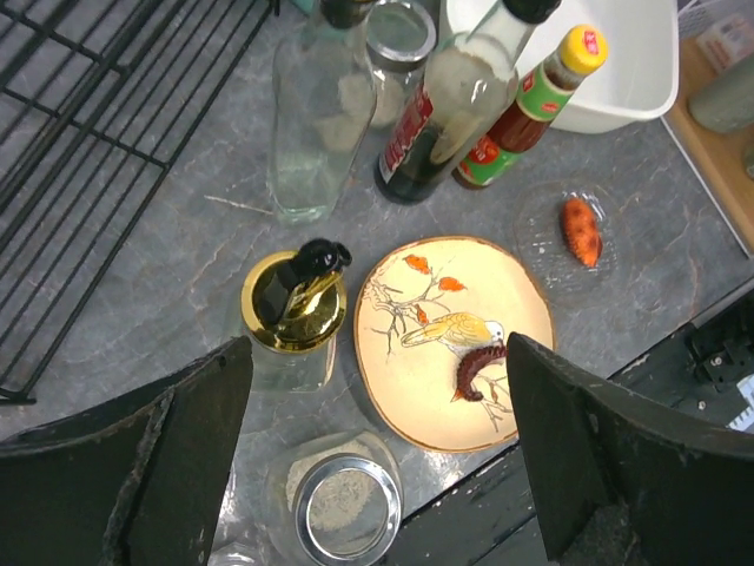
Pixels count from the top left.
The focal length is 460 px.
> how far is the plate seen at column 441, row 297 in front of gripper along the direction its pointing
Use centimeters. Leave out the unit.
19.4
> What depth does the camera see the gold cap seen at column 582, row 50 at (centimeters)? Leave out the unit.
31.5
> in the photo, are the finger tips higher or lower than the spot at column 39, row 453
higher
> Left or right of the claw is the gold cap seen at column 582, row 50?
right
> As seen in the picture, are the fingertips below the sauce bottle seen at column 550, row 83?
yes
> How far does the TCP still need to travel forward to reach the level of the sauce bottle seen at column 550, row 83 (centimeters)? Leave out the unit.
25.3
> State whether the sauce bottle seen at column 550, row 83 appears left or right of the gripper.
right
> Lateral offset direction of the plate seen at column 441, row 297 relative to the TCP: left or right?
right
